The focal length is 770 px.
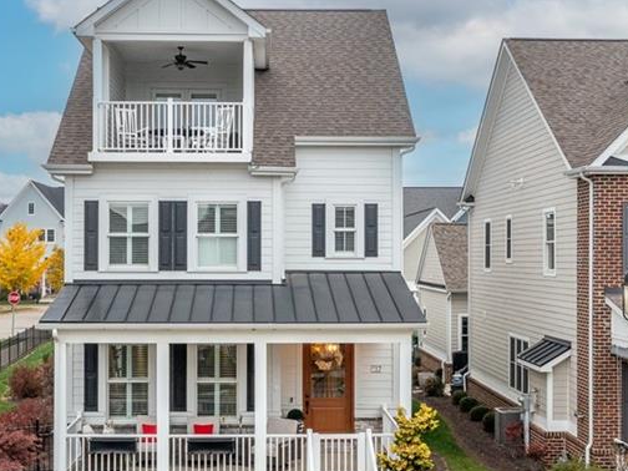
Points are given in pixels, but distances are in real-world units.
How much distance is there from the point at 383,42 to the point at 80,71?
309 inches

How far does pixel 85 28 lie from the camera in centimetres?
1600

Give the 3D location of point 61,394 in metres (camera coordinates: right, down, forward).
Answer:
(-4.59, 2.89, 13.80)

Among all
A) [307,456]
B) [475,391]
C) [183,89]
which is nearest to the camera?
[307,456]

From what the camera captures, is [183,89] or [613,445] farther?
[183,89]

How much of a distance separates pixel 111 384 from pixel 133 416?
83cm

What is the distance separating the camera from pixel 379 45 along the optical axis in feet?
67.5

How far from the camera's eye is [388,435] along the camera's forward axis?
14.8m

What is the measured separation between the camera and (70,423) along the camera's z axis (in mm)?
15248

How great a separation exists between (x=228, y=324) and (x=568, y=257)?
772cm

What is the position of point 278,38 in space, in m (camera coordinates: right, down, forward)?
(-0.97, -5.30, 20.89)

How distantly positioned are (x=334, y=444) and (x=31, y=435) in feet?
19.0

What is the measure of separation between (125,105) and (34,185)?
2572 inches

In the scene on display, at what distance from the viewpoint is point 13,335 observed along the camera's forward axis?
3918 centimetres

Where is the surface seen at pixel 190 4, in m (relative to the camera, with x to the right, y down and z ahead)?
(-2.62, -4.85, 16.28)

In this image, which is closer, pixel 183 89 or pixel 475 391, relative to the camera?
pixel 183 89

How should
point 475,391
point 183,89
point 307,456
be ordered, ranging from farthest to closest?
point 475,391
point 183,89
point 307,456

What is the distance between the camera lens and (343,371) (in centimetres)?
1713

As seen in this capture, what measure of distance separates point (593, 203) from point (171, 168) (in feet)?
28.8

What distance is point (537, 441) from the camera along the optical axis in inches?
703

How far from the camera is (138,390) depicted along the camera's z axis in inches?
634

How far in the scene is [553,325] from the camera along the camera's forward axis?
17877mm
